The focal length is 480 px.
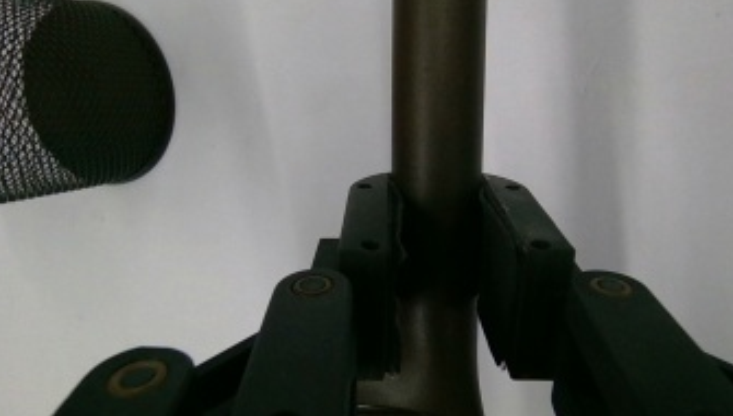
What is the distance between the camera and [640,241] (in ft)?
0.545

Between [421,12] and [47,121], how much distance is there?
15.2 centimetres

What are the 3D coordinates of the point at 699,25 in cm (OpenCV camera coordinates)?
(10.9, -6.0, 14.7)

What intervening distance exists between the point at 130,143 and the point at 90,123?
22 mm

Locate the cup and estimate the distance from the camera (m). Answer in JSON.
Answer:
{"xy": [36, 95], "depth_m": 0.168}

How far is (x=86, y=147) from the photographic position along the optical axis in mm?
190

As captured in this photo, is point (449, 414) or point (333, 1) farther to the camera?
point (333, 1)

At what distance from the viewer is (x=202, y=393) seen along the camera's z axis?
0.065 m

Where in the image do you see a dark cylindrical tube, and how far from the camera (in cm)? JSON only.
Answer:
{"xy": [436, 84], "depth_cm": 8.1}

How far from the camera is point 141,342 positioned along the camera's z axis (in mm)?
258

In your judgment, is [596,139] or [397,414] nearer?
[397,414]

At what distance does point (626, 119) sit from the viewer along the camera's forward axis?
6.29 inches

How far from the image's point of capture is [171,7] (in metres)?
0.211

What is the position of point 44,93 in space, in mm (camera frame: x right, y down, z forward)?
(-109, -39, 171)

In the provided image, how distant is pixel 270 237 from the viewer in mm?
218

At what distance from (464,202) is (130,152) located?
17.4 centimetres

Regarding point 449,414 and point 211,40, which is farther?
point 211,40

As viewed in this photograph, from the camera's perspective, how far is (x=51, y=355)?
11.16 inches

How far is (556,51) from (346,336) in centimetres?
14.2
